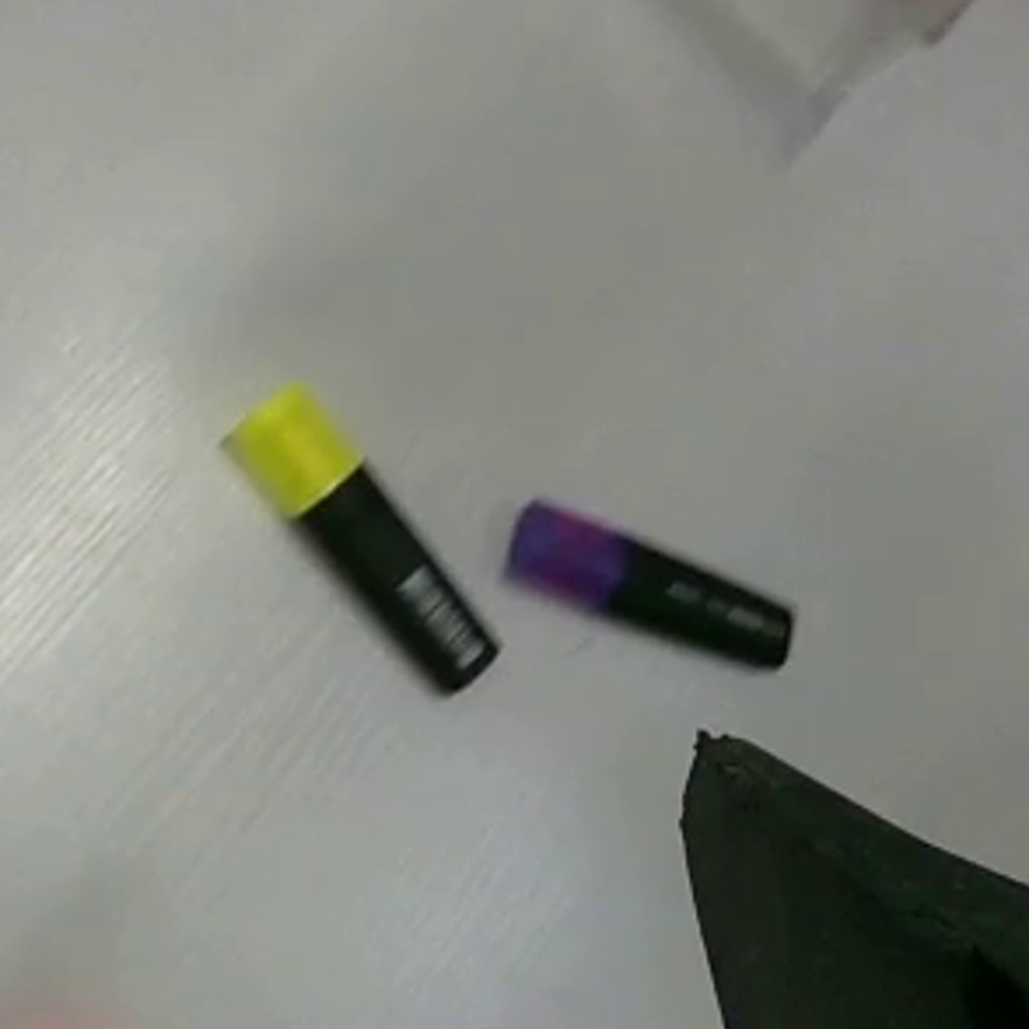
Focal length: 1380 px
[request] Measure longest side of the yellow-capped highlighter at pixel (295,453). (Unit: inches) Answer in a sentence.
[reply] Physically, the yellow-capped highlighter at pixel (295,453) is about 4.1 in in length.
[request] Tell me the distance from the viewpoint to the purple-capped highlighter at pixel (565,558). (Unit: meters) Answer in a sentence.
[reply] The depth of the purple-capped highlighter at pixel (565,558) is 0.431 m.
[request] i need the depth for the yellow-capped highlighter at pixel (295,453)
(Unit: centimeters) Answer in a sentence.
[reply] Looking through the camera, the yellow-capped highlighter at pixel (295,453) is about 40.5 cm away.
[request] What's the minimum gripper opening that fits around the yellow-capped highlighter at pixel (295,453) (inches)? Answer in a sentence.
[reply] For the yellow-capped highlighter at pixel (295,453), the width is 1.0 in.
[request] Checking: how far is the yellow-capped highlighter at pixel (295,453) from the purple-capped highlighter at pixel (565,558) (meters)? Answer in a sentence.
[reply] Measured in 3D, the distance from the yellow-capped highlighter at pixel (295,453) to the purple-capped highlighter at pixel (565,558) is 0.093 m.
